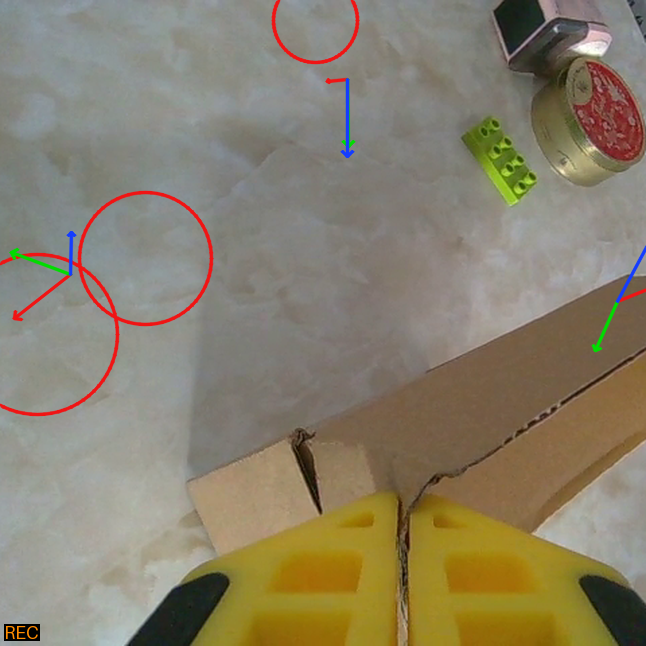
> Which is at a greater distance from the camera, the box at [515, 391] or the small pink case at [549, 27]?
The small pink case.
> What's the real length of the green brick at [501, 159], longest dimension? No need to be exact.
~61 mm.
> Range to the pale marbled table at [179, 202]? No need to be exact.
~273 mm.
